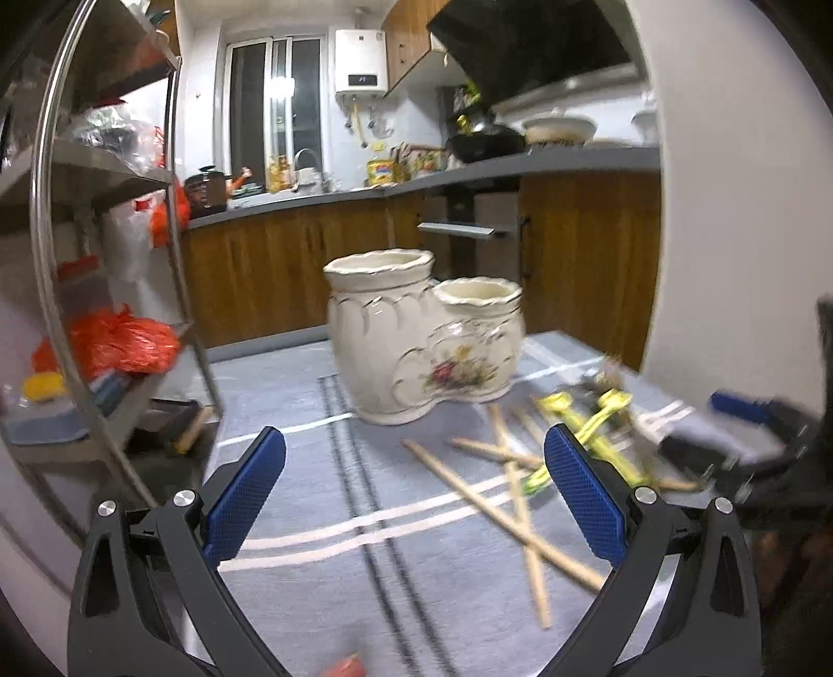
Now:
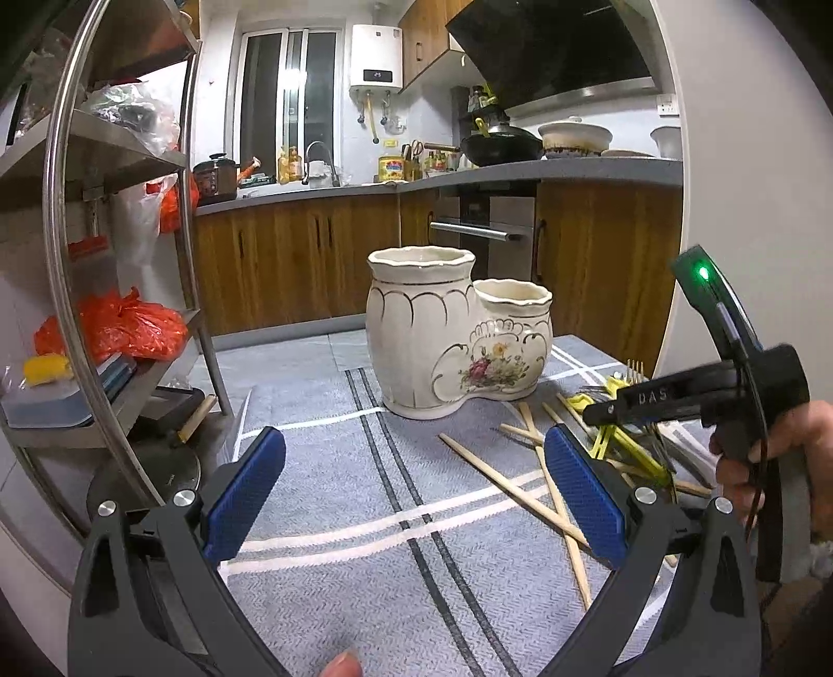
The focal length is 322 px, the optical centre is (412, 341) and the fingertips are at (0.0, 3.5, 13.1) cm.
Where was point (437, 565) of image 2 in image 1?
[387, 571]
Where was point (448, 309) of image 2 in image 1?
[402, 314]
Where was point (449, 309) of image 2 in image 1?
[402, 314]
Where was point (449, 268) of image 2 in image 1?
[400, 273]
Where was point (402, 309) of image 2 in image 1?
[356, 316]
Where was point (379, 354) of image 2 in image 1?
[342, 362]
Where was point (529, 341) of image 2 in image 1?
[495, 341]
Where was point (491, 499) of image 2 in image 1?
[449, 506]
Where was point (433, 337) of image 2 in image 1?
[389, 343]
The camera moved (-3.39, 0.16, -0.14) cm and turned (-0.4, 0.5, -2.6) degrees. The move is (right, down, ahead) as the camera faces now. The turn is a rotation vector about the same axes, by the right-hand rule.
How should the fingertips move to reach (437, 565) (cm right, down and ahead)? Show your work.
Match in image 1: (387, 571)
Lens distortion: too large to triangulate
Depth by eye ≈ 14.4 cm
Right of the camera ≈ 1.3 cm
Down from the camera ≈ 12.2 cm
Offset = (right, down, depth) - fingertips = (1.3, 12.2, 14.4) - (0.0, 3.5, 13.1) = (1.3, 8.7, 1.3) cm
Would the fingertips close on that exact spot? no
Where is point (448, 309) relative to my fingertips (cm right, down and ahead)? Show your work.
Match in image 1: (402, 314)
Lens distortion: small
Corrected for the turn = (402, 314) rotated by (0.4, -0.5, 2.6) degrees = (400, 311)
Disparity in x = 400 - 448 = -48 px
Pixels from centre = 400 - 412 = -12 px
Depth = (focal length × move right - pixels from centre × move ahead) / disparity = (322 × (-3.39) - (-12) × (-0.14)) / (-48) = (-1091.58 - 1.68) / (-48) = -1093.26 / (-48) = 22.8 cm
Right of the camera = (x - centre x) × depth / focal length = (448 - 412) × 22.8 / 322 = 2.5 cm
Down from the camera = (y - centre y) × depth / focal length = (309 - 341) × 22.8 / 322 = -2.3 cm
Offset = (right, down, depth) - fingertips = (2.5, -2.3, 22.8) - (0.0, 3.5, 13.1) = (2.5, -5.8, 9.7) cm
Would the fingertips close on that exact spot? no
